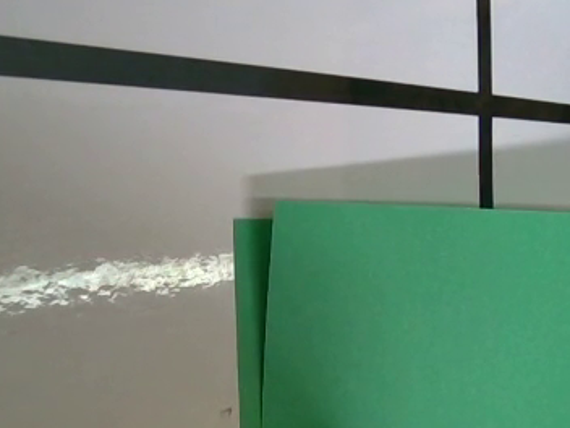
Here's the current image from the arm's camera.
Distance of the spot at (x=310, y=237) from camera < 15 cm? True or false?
True
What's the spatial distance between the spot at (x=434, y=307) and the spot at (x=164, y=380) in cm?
~4.2 cm
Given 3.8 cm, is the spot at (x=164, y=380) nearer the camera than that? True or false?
False
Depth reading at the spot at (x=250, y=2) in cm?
~8.6 cm
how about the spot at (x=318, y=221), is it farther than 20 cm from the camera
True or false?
False
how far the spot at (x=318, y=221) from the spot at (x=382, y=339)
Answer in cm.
~2.1 cm
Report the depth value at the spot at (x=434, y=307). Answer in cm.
~9.6 cm
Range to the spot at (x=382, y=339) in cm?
~9.3 cm
